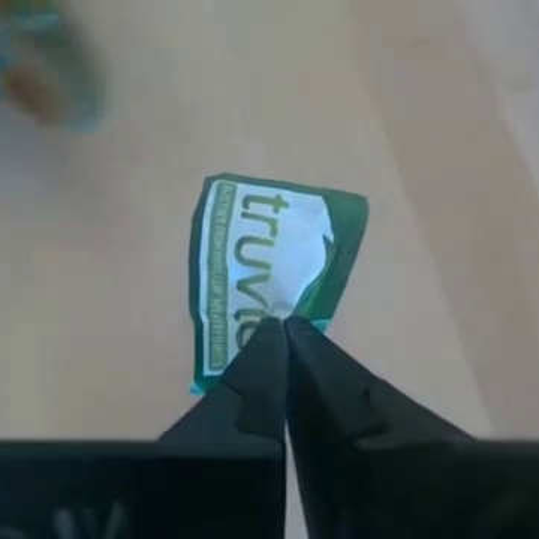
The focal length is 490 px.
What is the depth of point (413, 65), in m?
0.19
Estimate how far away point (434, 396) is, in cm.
16.1
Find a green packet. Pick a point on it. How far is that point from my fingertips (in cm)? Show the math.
Where the fingertips would meet: at (272, 353), depth ≈ 10.9 cm
Green packet: at (277, 229), depth ≈ 11.6 cm
Forward = object depth - fingertip depth = 11.6 - 10.9 = 0.7 cm
Right of the fingertips ≈ 0.2 cm
Down from the fingertips ≈ -2.8 cm
Distance = √(forward² + right² + down²) = √(0.7² + 0.2² + (-2.8)²) = 2.9 cm
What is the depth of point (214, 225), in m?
0.12
